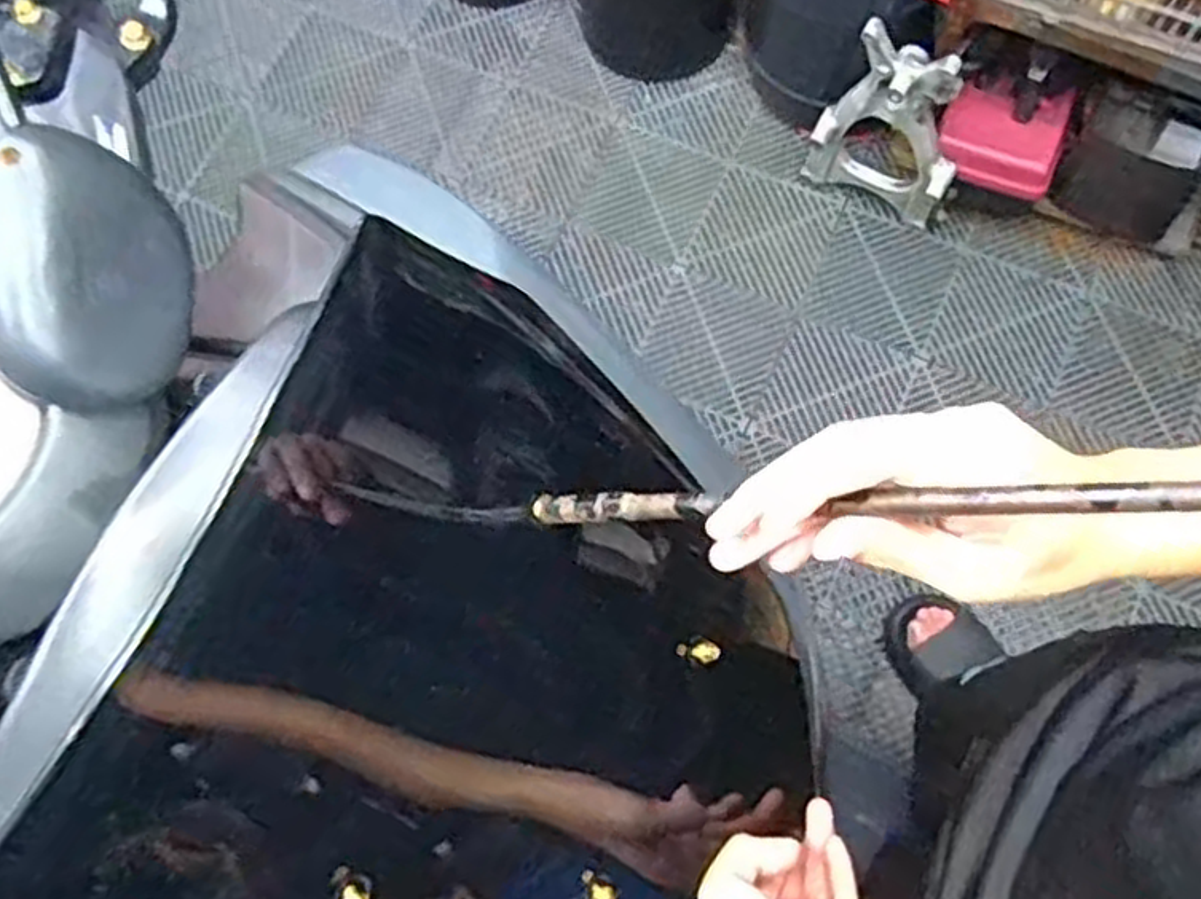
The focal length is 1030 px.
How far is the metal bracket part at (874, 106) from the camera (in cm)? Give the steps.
Edges: (957, 55), (884, 207)
Actual size ≈ 24.1 cm
Size in the image = √((957 - 884)² + (207 - 55)²) = 169 px
Depth = focal length × actual size / size in the image = 1030 × 24.1 / 169 = 146.9 cm
